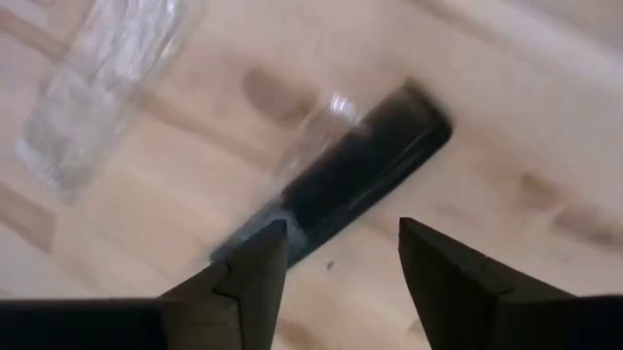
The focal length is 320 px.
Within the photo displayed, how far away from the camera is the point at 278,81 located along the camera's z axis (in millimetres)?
127

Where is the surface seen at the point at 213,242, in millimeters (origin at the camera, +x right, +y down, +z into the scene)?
(-53, 34, 160)

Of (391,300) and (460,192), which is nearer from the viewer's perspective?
(460,192)

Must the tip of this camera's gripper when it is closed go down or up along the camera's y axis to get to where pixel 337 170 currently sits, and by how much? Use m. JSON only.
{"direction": "up", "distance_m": 0.020}

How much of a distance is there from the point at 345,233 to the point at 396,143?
4.7cm

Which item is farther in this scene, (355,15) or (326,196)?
(326,196)

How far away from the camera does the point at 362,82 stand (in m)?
0.120

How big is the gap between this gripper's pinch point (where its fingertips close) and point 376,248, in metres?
0.038

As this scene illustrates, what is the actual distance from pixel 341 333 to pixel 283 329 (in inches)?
1.22

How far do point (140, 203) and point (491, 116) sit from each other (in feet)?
0.546

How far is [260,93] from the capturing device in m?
0.130

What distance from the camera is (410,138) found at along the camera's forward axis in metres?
0.118

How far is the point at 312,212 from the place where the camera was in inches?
5.47

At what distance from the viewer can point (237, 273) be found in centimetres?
6.6

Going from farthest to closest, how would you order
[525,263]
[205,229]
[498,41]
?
[205,229] → [525,263] → [498,41]

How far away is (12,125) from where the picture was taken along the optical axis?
16.6 cm

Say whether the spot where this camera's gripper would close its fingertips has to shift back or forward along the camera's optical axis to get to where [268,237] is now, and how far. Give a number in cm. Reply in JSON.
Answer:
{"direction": "back", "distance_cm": 2.1}

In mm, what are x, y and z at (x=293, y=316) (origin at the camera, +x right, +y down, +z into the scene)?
(-12, 74, 163)

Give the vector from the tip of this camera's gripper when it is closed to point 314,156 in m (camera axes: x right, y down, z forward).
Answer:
(-0.011, -0.027, 0.024)

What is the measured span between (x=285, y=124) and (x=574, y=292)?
5.38 inches

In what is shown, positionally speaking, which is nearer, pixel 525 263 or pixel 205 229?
pixel 525 263

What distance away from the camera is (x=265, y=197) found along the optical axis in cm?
14.5

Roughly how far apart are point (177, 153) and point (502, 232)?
0.146m

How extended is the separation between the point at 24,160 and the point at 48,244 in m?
0.053

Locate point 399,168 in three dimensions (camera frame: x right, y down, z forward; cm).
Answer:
(3.2, -0.3, 12.3)

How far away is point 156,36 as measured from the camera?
0.133 meters

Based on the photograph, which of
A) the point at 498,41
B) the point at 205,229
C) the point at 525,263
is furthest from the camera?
the point at 205,229
